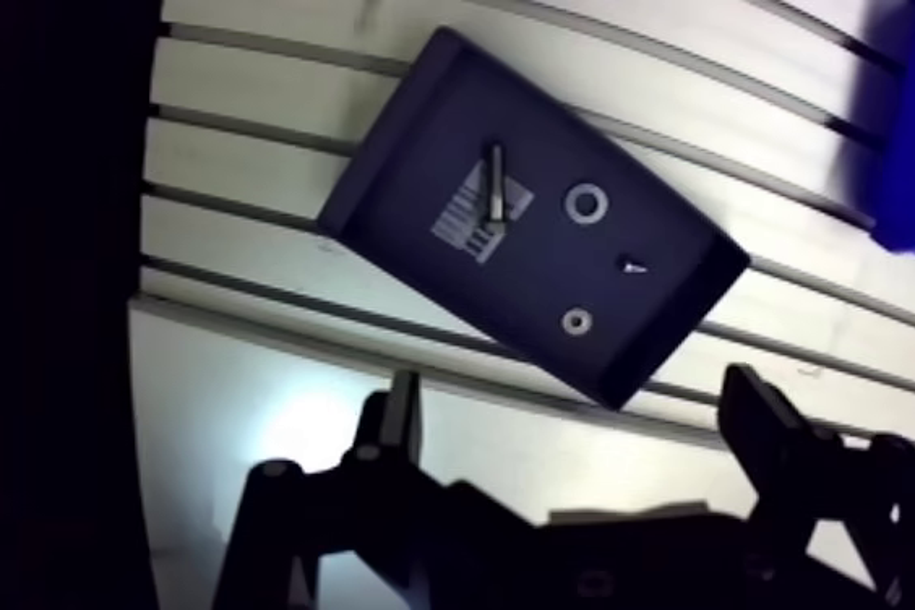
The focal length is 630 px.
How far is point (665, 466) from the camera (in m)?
0.410
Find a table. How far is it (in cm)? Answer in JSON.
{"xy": [250, 161], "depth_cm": 34.0}
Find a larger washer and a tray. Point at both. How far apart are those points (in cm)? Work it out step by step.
Larger washer: at (586, 203), depth ≈ 33.7 cm
Tray: at (518, 284), depth ≈ 35.9 cm
Difference across the image ≈ 5.7 cm
Depth difference = 35.9 - 33.7 = 2.2 cm
Straight-line distance = √(difference across the image² + depth difference²) = √(5.7² + 2.2²) = 6.1 cm
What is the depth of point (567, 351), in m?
0.377
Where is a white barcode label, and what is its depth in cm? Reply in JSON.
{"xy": [463, 236], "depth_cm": 34.8}
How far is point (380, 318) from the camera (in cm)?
38.6
